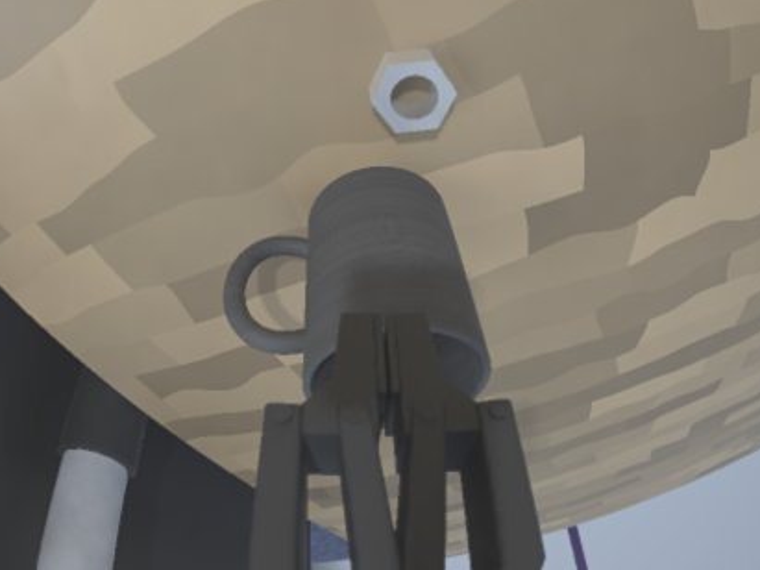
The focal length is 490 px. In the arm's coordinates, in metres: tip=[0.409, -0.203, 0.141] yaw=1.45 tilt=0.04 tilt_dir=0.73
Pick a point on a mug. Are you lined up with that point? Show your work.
Mug: at (370, 269)
Where the gripper would land: (357, 119)
Gap right in the image: about 0.002 m
Gap up in the image: about -0.027 m
Image right, in the arm's axes = (cos(yaw), sin(yaw)) = (cos(1.45), sin(1.45)) = (0.121, 0.993)
Image up, in the arm's axes = (-sin(yaw), cos(yaw)) = (-0.993, 0.121)
Move = gap right * image right + gap up * image up = 0.002 * (0.121, 0.993) + (-0.027) * (-0.993, 0.121) = (0.027, -0.001) m
Goal = tip + move = (0.409, -0.203) + (0.027, -0.001) = (0.436, -0.204) m
Distance to move = sqrt(0.027^2 + (-0.001)^2) = 0.027 m
Lined up (within 0.02 m)? 0.027 >= 0.02, so no
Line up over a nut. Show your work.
Nut: at (418, 110)
Where the gripper would land: (357, 119)
Gap right in the image: about 0.027 m
Gap up in the image: about 0.010 m
Image right, in the arm's axes = (cos(yaw), sin(yaw)) = (cos(1.45), sin(1.45)) = (0.121, 0.993)
Image up, in the arm's axes = (-sin(yaw), cos(yaw)) = (-0.993, 0.121)
Move = gap right * image right + gap up * image up = 0.027 * (0.121, 0.993) + 0.010 * (-0.993, 0.121) = (-0.007, 0.028) m
Goal = tip + move = (0.409, -0.203) + (-0.007, 0.028) = (0.402, -0.175) m
Distance to move = sqrt((-0.007)^2 + 0.028^2) = 0.029 m
Lined up to begin with (within 0.02 m)? 0.029 >= 0.02, so no
